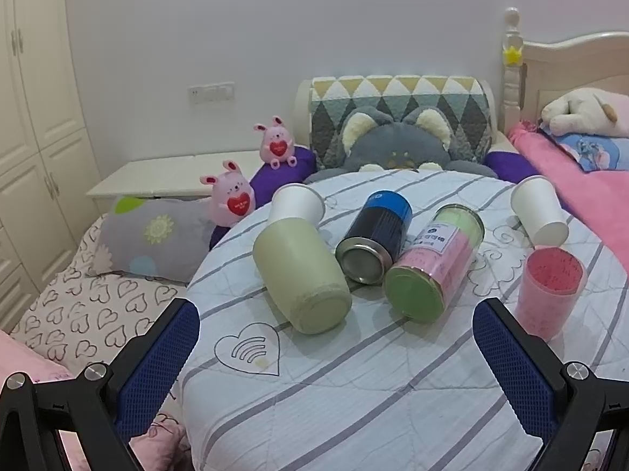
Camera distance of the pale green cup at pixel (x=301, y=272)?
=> 28.8 cm.
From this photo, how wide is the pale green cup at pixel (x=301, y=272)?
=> 7.0 cm.
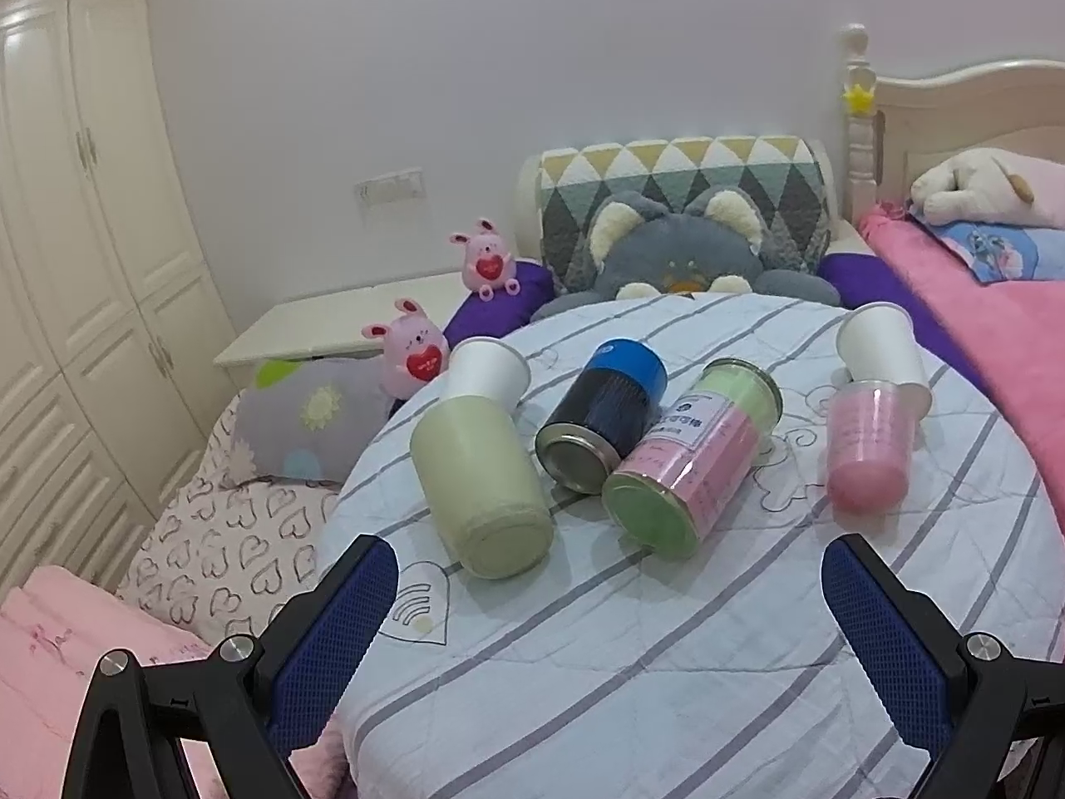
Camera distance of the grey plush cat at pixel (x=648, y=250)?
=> 97.5 cm.
